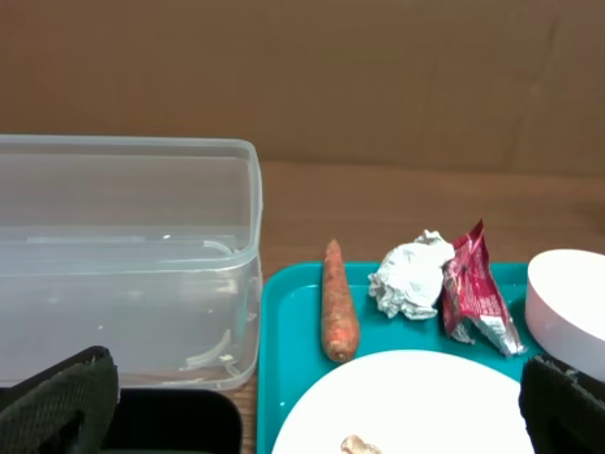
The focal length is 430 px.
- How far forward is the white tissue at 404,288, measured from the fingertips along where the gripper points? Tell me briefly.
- Roughly 20.5 cm ahead of the tips.
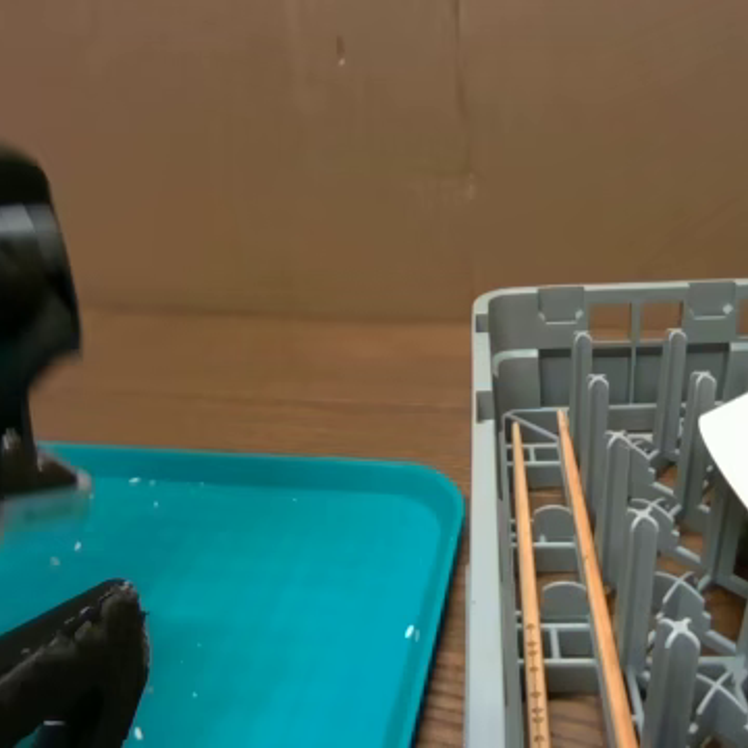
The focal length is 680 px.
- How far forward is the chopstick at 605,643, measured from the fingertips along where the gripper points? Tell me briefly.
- Roughly 12.3 cm ahead of the tips.
